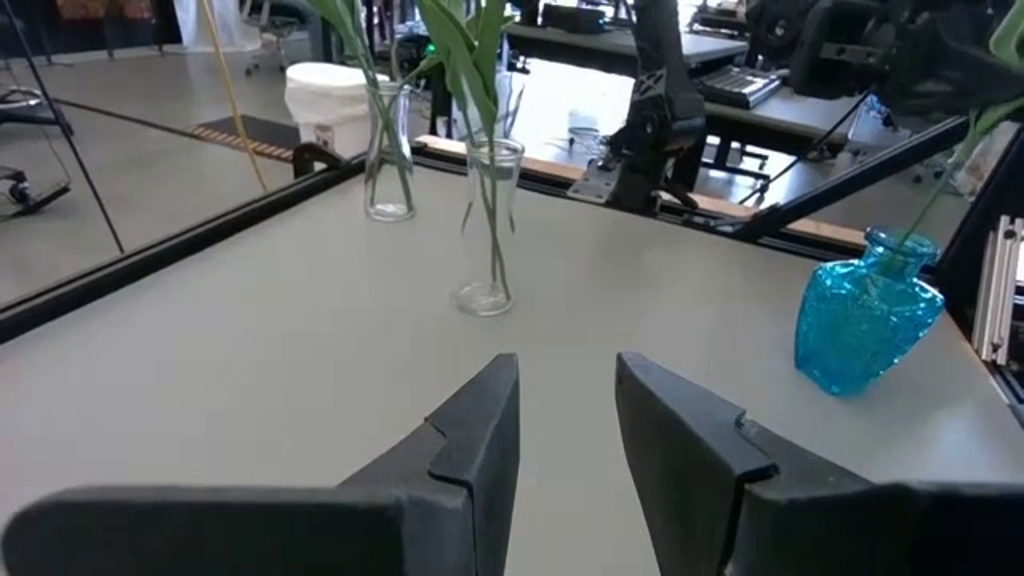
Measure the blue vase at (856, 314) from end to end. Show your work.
True span: about 13.0 cm
Opposite edges: (801, 370), (930, 241)
Span in pixels = sqrt((930 - 801)^2 + (370 - 241)^2) = 182 px
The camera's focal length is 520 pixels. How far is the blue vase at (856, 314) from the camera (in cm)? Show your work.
Depth = focal length * true span / span in pixels = 520 * 13.0 / 182 = 37.1 cm
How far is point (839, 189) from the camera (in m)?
0.56
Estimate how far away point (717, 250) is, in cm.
59.4
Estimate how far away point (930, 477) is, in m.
0.34
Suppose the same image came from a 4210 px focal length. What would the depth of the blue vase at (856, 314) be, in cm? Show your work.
Depth = focal length * true span / span in pixels = 4210 * 13.0 / 182 = 300.7 cm
